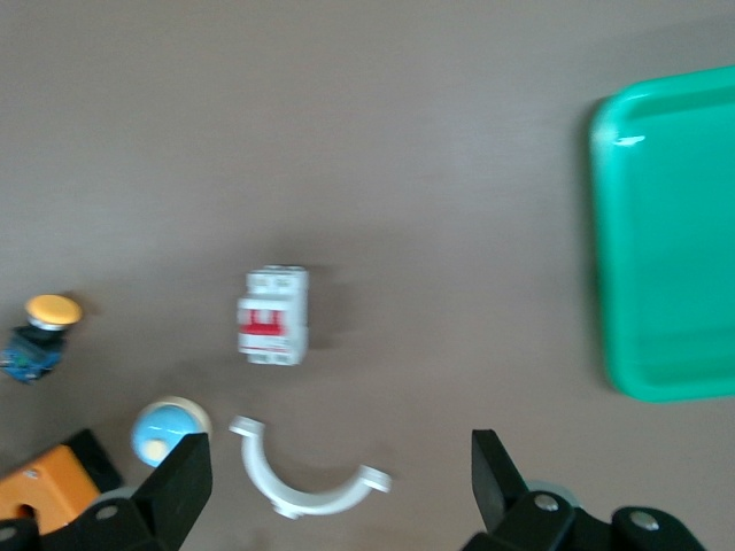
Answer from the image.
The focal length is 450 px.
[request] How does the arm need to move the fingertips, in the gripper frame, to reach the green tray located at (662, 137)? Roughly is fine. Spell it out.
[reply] Right twenty-six centimetres, then up fifteen centimetres, then forward twenty-two centimetres
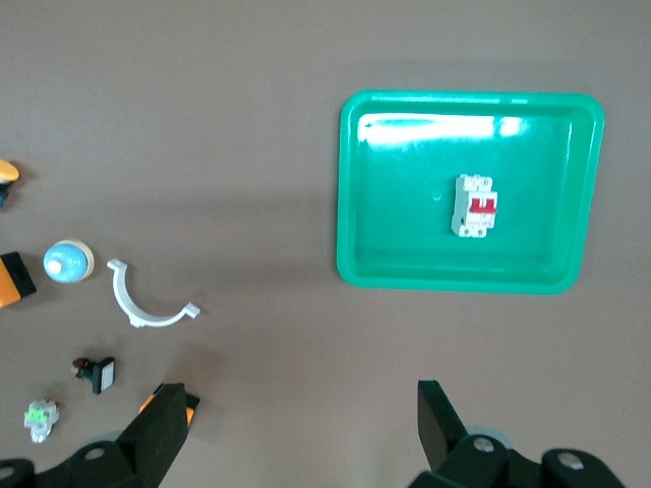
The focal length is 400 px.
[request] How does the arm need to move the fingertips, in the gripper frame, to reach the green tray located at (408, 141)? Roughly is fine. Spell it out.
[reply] Right twelve centimetres, then up sixteen centimetres, then forward thirty-nine centimetres
